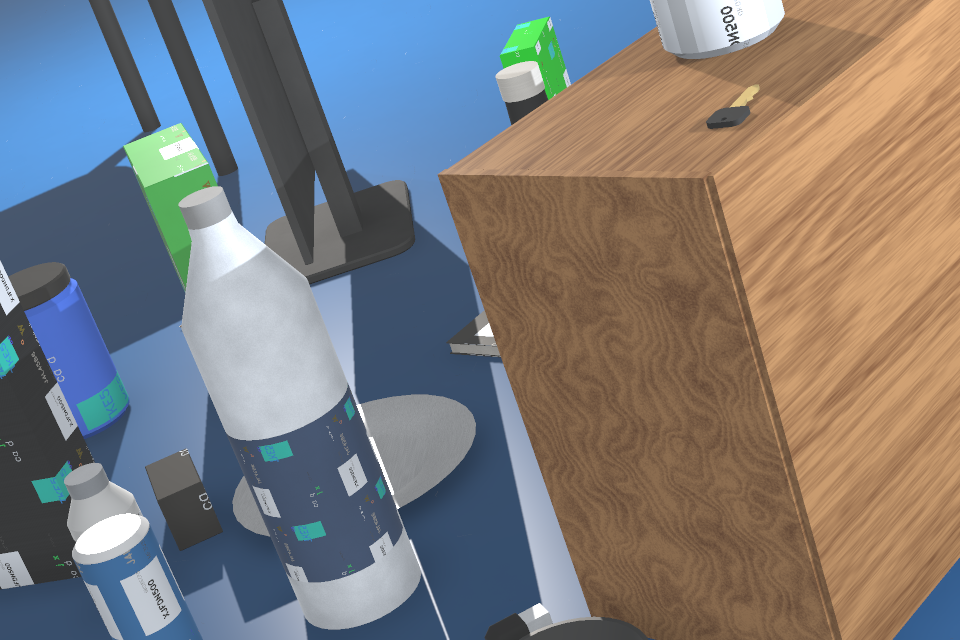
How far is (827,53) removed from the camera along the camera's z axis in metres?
0.948

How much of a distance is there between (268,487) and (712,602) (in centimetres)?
31.2

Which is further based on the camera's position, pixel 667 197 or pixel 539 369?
pixel 539 369

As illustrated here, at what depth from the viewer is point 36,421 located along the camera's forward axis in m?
1.318

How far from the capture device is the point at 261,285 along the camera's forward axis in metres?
1.094

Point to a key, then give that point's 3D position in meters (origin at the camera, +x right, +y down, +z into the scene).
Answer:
(733,111), at (0.133, -0.109, 0.903)

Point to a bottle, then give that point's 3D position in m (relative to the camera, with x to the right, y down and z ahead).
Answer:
[292,422], at (-0.121, 0.066, 1.116)

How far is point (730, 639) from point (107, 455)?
29.16 inches

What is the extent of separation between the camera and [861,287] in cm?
94.1

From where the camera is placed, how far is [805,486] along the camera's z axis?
91.5 cm

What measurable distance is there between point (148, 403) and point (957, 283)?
87.5 cm

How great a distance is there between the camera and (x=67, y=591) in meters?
1.356

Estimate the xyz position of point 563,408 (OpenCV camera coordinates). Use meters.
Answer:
(0.049, 0.052, 1.003)

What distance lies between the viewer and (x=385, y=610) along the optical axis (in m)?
1.180

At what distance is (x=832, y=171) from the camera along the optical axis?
913mm

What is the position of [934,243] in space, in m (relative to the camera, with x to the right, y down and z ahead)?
(0.262, -0.044, 0.992)

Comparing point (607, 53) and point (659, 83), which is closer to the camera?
point (659, 83)

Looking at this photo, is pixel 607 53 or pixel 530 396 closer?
pixel 530 396

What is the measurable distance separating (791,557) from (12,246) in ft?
5.103
